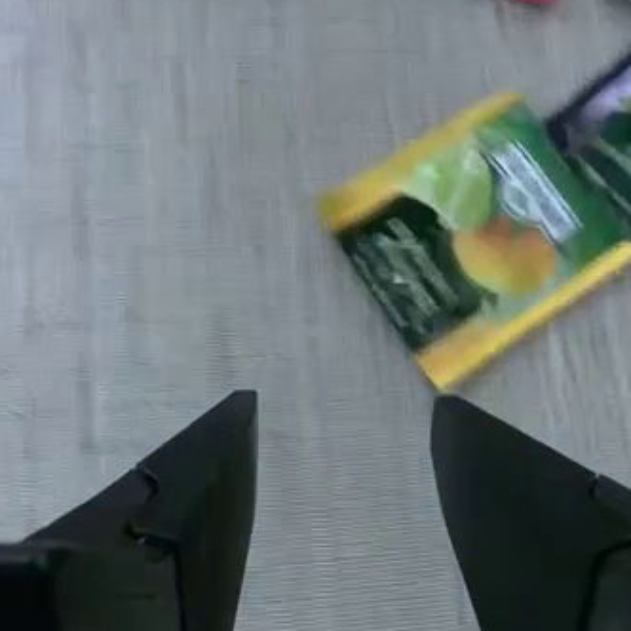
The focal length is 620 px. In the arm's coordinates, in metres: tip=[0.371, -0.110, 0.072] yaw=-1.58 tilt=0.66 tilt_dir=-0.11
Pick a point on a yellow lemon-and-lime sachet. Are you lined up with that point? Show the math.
Yellow lemon-and-lime sachet: pixel (479, 236)
Spot straight below the gripper: (324, 456)
Gap right in the image ≈ 0.045 m
Gap up in the image ≈ 0.063 m
Image right, in the arm's axes = (cos(yaw), sin(yaw)) = (cos(-1.58), sin(-1.58)) = (-0.009, -1.000)
Image up, in the arm's axes = (-sin(yaw), cos(yaw)) = (1.000, -0.009)
Move = gap right * image right + gap up * image up = 0.045 * (-0.009, -1.000) + 0.063 * (1.000, -0.009) = (0.063, -0.046) m
Target = tip + move = (0.371, -0.110) + (0.063, -0.046) = (0.434, -0.156) m
Distance to move = sqrt(0.063^2 + (-0.046)^2) = 0.078 m
Lined up (within 0.02 m)? 0.078 >= 0.02, so no
